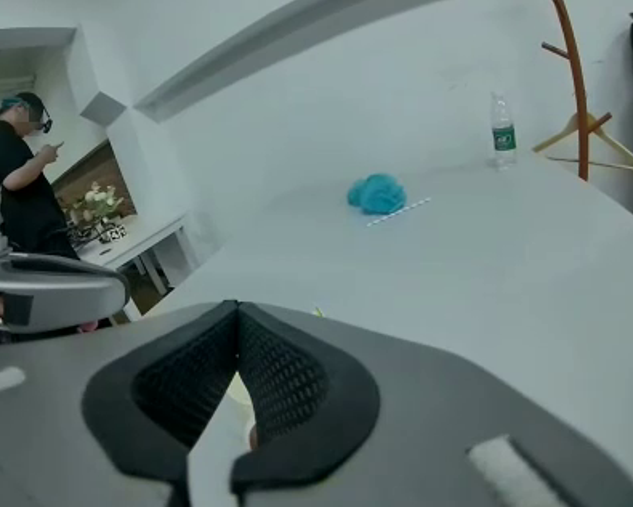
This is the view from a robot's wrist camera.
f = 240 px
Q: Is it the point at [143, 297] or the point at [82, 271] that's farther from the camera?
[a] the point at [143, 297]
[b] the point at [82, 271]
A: a
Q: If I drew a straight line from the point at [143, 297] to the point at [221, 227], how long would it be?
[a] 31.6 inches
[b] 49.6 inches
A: b
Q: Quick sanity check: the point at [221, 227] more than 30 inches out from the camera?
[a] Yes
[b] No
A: a
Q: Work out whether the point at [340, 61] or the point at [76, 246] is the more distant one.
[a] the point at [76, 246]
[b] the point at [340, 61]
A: a
